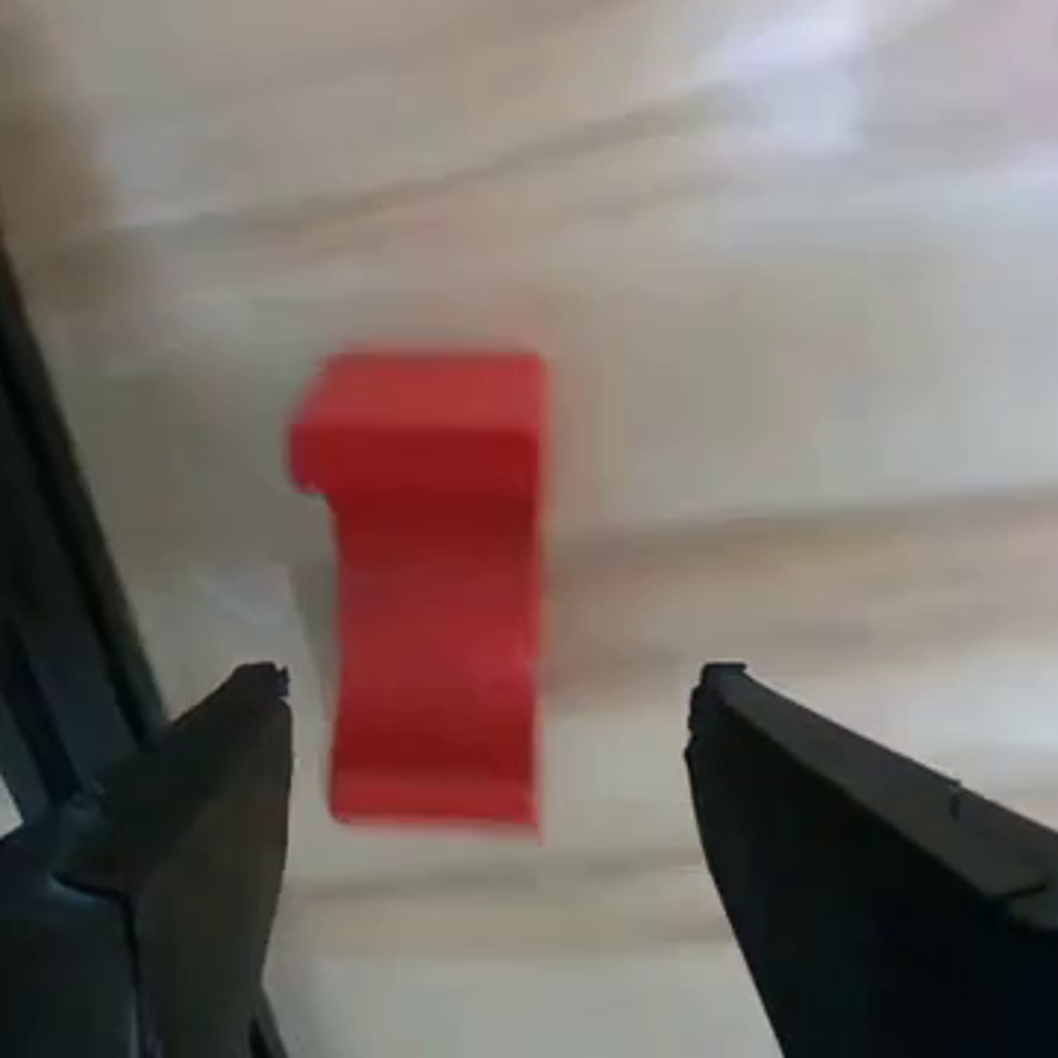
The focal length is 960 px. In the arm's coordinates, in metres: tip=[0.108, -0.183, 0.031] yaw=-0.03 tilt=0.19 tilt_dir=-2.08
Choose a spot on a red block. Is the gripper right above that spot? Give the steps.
Red block: pixel (418, 427)
Going straight down, the gripper lands at: (495, 579)
Offset right in the picture ≈ -0.009 m
Offset up in the picture ≈ 0.029 m
Picture right, in the arm's axes = (cos(yaw), sin(yaw)) = (cos(-0.03), sin(-0.03)) = (1.000, -0.030)
Picture up, in the arm's axes = (-sin(yaw), cos(yaw)) = (0.030, 1.000)
Move = offset right × picture right + offset up × picture up = -0.009 × (1.000, -0.030) + 0.029 × (0.030, 1.000) = (-0.008, 0.029) m
Target = tip + move = (0.108, -0.183) + (-0.008, 0.029) = (0.100, -0.154) m
Distance to move = √((-0.008)² + 0.029²) = 0.030 m
Lined up (within 0.02 m)? 0.030 ≥ 0.02, so no
